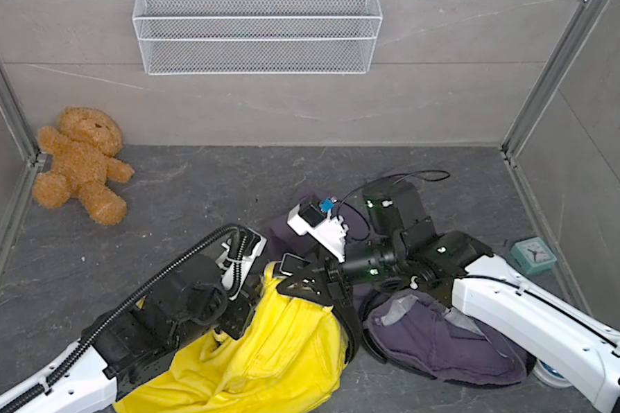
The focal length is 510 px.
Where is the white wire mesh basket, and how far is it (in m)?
(167, 28), 0.910 m
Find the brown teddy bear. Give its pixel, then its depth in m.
(80, 152), 1.097 m
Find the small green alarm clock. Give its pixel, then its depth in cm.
(532, 255), 101.2 cm
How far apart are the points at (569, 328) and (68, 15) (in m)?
0.968
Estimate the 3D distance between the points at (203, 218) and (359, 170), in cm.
38.9
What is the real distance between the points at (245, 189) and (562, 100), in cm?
71.8
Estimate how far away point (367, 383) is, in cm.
87.6
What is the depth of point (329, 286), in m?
0.667
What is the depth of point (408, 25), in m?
1.020
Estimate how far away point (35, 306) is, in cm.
96.7
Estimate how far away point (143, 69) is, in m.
0.953
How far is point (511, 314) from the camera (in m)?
0.517
